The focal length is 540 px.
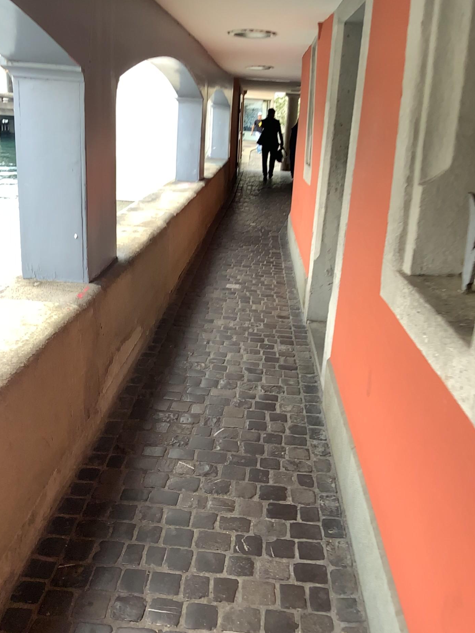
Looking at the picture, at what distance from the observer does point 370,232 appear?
1978mm

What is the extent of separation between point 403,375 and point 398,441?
18cm

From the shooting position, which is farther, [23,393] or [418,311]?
[23,393]

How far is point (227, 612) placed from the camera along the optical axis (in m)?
1.62

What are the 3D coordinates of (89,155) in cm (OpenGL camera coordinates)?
(-61, 66, -224)

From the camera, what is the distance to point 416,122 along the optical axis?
146 centimetres

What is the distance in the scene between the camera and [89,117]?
2.19 meters

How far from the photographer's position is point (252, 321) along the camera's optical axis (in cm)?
381

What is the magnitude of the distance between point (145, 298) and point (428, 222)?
2.06m

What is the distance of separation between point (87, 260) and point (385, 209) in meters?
1.28

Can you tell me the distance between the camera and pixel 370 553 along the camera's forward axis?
160cm

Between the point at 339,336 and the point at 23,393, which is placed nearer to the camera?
the point at 23,393

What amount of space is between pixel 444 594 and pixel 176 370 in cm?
214

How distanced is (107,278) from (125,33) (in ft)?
3.88

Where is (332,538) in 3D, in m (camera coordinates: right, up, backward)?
(0.33, -0.77, -1.90)

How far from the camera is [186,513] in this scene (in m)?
1.99

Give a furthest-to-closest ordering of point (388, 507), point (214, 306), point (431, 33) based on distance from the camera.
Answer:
point (214, 306) > point (388, 507) > point (431, 33)

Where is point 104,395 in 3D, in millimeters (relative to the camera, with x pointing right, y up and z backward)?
(-611, -365, -2508)

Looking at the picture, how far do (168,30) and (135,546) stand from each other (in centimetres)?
317

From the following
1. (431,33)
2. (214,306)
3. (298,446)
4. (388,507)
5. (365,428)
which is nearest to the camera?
(431,33)

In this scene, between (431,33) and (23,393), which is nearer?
(431,33)

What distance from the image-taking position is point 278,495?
2111mm

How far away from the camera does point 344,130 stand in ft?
10.7
